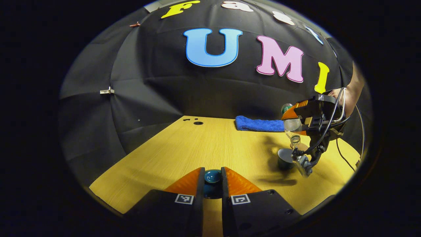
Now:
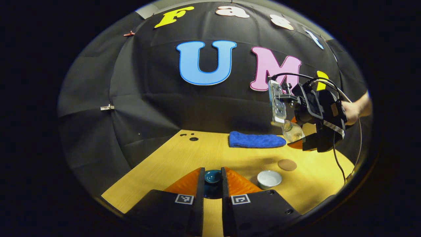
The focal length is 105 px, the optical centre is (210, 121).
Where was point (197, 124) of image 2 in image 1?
[201, 109]
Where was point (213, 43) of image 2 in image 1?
[220, 30]
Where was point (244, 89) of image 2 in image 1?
[251, 72]
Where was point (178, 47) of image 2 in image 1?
[185, 33]
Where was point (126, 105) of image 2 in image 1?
[127, 89]
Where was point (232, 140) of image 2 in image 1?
[239, 123]
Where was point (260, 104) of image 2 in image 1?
[267, 88]
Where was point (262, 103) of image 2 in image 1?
[268, 87]
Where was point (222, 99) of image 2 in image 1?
[229, 82]
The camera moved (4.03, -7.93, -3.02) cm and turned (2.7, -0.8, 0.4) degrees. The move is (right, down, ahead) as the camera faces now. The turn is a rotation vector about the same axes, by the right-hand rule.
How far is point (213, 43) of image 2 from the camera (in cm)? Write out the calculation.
Same point in image 1: (220, 30)
Lens distortion: too large to triangulate
Depth ≈ 42.8 cm
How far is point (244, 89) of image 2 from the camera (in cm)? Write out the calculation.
Same point in image 1: (251, 72)
Lens distortion: too large to triangulate
Depth ≈ 53.2 cm
